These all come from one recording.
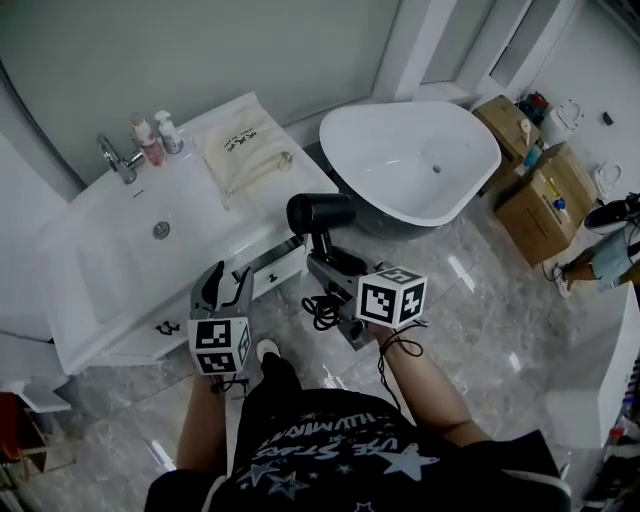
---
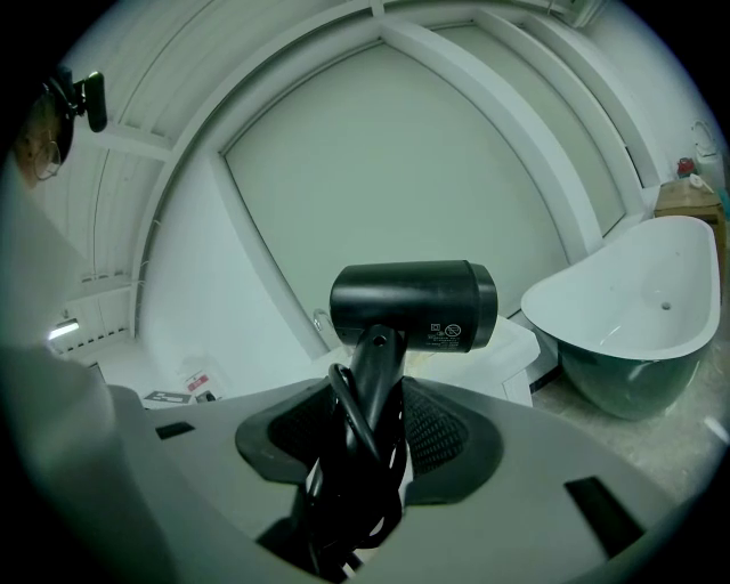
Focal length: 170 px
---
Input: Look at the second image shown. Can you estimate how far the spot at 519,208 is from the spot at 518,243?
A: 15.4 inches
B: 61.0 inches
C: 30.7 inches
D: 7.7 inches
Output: D
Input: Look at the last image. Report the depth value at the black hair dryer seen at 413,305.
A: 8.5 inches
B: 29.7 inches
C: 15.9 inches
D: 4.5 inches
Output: D
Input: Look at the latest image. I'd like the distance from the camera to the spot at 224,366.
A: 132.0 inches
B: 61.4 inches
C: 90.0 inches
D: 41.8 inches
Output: D
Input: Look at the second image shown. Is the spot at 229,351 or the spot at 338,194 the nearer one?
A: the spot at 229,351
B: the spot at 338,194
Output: B
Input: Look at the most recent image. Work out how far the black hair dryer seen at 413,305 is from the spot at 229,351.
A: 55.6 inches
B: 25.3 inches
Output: A
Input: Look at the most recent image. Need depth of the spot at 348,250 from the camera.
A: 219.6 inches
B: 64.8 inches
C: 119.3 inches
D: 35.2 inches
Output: D
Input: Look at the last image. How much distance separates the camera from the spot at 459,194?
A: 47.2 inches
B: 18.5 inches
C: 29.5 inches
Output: C
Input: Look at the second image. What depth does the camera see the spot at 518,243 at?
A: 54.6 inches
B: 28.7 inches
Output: B
